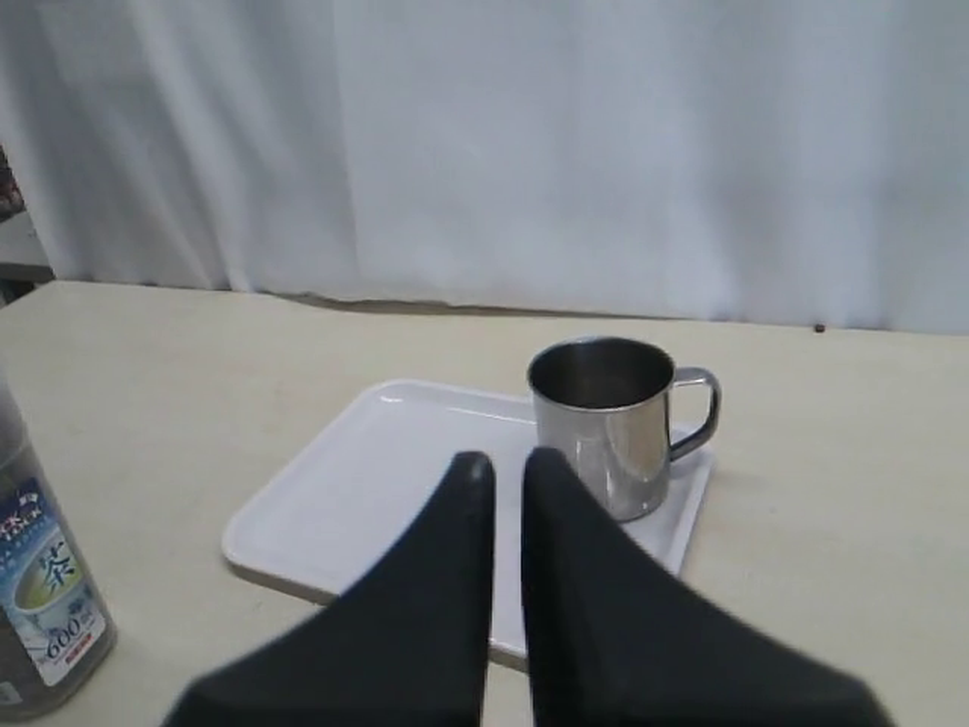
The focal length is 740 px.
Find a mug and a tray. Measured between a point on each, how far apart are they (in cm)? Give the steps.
Mug: pixel (600, 390), depth ≈ 46.2 cm
Tray: pixel (327, 515), depth ≈ 46.4 cm
Difference in the image plane ≈ 18.6 cm
Depth difference = 46.4 − 46.2 = 0.2 cm
Distance = √(difference in the image plane² + depth difference²) = √(18.6² + 0.2²) = 18.6 cm
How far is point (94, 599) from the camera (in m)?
0.383
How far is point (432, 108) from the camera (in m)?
0.612
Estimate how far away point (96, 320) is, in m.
0.770
